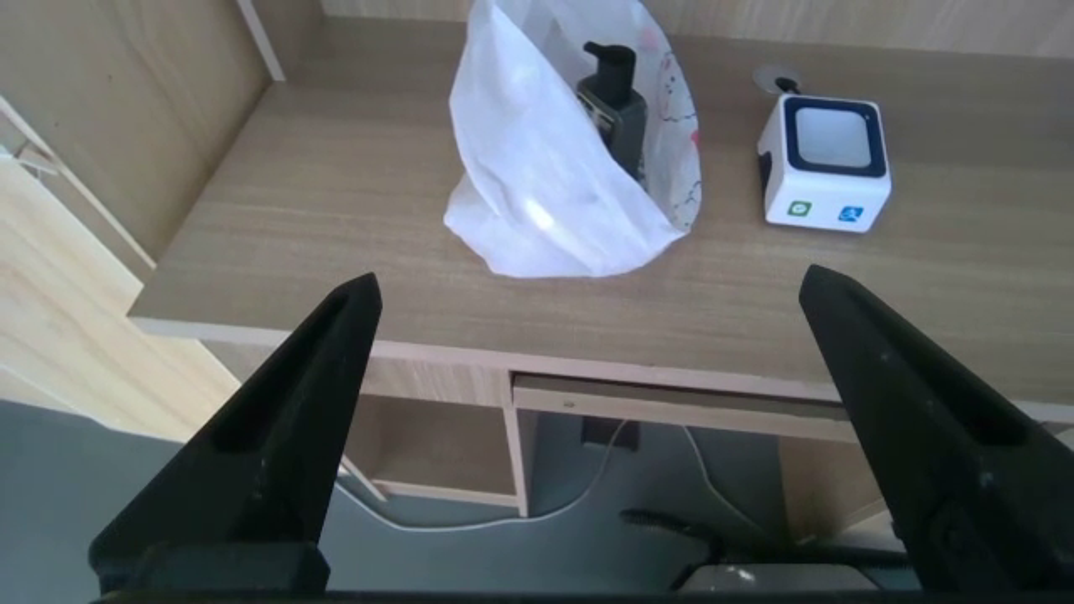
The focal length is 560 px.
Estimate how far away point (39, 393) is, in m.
0.96
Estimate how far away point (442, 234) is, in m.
0.50
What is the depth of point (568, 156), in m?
0.42
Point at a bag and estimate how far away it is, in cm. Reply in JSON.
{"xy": [554, 215], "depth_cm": 43.2}
